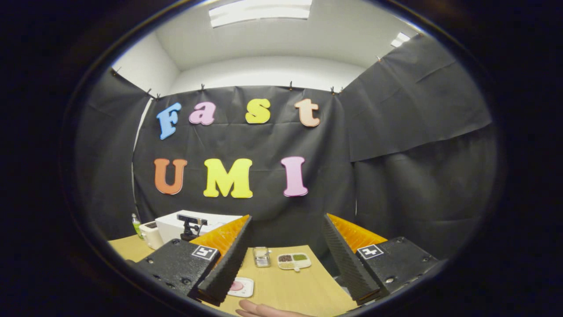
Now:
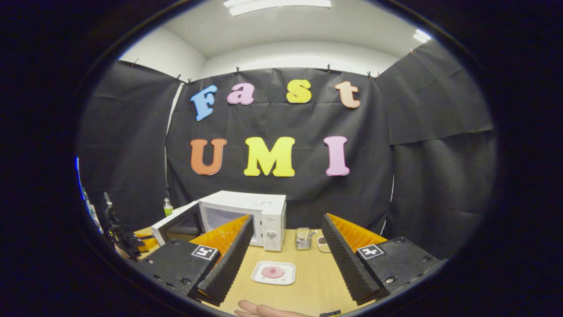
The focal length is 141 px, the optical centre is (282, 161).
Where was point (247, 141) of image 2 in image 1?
[206, 162]
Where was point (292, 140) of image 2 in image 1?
[249, 161]
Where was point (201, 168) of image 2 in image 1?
[164, 187]
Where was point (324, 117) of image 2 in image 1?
[282, 138]
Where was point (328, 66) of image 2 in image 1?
[290, 83]
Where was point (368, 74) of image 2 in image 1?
[331, 89]
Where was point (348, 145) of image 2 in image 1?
[306, 164]
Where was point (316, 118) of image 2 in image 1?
[273, 139]
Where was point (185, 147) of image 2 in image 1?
[149, 165]
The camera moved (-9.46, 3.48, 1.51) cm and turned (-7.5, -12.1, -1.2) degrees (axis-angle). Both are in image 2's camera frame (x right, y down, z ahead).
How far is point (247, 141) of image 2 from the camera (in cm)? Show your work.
Same point in image 1: (206, 162)
Lens distortion: too large to triangulate
Depth by eye: about 97.6 cm
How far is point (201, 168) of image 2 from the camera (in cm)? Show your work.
Same point in image 1: (164, 187)
Lens distortion: too large to triangulate
Depth by eye: about 93.7 cm
